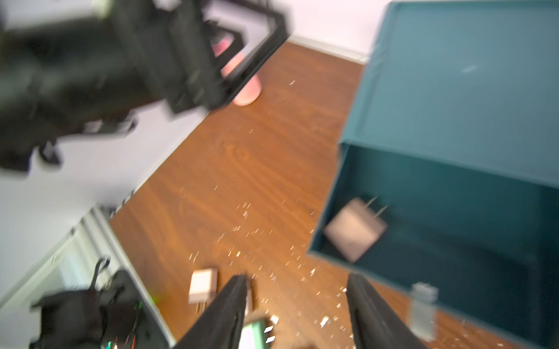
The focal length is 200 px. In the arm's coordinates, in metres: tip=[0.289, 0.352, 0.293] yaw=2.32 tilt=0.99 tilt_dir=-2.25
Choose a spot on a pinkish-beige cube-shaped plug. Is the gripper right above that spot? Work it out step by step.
Pinkish-beige cube-shaped plug: at (356, 228)
Spot straight below the gripper: (323, 293)
Gap right in the image ≈ 0.044 m
Gap up in the image ≈ 0.048 m
Image right, in the arm's axes = (cos(yaw), sin(yaw)) = (cos(2.32), sin(2.32)) = (-0.681, 0.732)
Image up, in the arm's axes = (-sin(yaw), cos(yaw)) = (-0.732, -0.681)
Move = gap right * image right + gap up * image up = 0.044 * (-0.681, 0.732) + 0.048 * (-0.732, -0.681) = (-0.065, 0.000) m
New position = tip + move = (0.289, 0.352) + (-0.065, 0.000) = (0.224, 0.352) m
Length of the move = sqrt((-0.065)^2 + 0.000^2) = 0.065 m
Lined up (within 0.02 m)? 0.065 >= 0.02, so no
